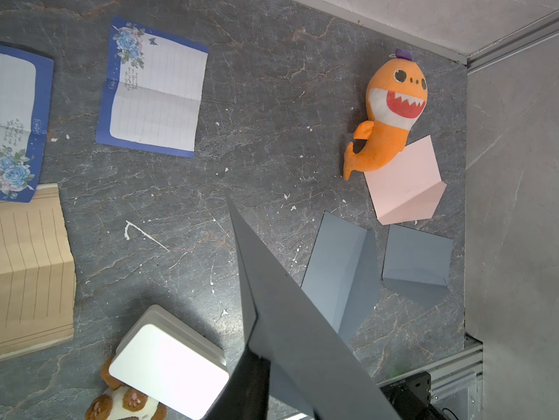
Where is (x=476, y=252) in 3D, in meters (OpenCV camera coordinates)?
(0.568, 0.114, 0.652)

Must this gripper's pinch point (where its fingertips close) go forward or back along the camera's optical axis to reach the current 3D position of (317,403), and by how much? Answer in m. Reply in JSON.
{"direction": "back", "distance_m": 0.035}

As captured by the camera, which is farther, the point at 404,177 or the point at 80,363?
the point at 404,177

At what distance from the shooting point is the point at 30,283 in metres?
0.30

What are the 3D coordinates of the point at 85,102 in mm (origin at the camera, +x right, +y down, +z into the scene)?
(-258, -135, 319)

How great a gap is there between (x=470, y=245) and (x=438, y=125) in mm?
357

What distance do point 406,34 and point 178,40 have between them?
50.4cm

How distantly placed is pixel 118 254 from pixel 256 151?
24.7 cm

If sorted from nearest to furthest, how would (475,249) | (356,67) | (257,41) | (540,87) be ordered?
(257,41) < (356,67) < (540,87) < (475,249)

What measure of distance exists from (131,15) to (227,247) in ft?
1.12

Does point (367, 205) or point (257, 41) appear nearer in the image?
point (257, 41)

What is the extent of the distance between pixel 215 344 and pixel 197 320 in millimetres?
50

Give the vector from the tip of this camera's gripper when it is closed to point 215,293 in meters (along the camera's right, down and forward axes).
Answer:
(-0.107, 0.077, 0.289)

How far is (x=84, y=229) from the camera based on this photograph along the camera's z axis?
1.067ft

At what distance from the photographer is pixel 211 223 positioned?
38.0 centimetres

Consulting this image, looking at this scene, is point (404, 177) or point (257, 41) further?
point (404, 177)

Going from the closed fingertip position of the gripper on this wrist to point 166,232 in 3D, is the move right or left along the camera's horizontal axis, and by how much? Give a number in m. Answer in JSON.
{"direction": "left", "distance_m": 0.171}

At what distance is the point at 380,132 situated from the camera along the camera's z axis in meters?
0.43

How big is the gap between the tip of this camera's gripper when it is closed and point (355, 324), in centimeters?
45.1

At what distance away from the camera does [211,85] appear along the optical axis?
37.0cm

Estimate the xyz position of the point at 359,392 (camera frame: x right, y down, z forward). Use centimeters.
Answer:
(2.2, 4.6, 6.4)

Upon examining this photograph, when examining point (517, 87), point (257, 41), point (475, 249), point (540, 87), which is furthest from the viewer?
point (475, 249)

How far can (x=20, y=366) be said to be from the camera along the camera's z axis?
12.20 inches

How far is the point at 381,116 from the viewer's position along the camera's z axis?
0.42 m

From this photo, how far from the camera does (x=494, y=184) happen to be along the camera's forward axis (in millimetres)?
605

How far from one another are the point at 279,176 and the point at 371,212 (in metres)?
0.22

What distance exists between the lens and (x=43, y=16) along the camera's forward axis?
0.983 ft
